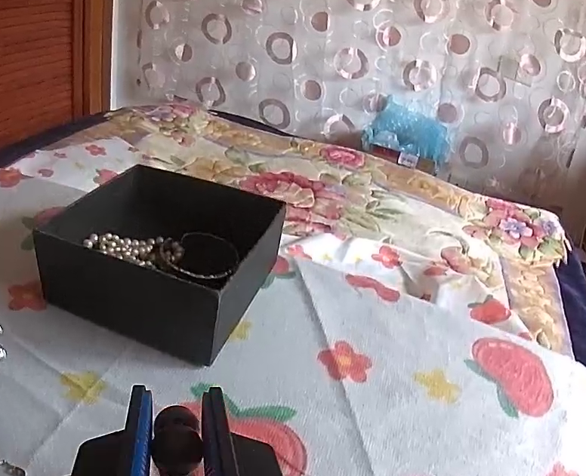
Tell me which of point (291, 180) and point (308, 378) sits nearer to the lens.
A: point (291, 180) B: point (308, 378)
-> B
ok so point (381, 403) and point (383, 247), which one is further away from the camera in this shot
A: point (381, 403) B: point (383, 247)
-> B
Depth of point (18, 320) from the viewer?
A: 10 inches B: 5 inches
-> A
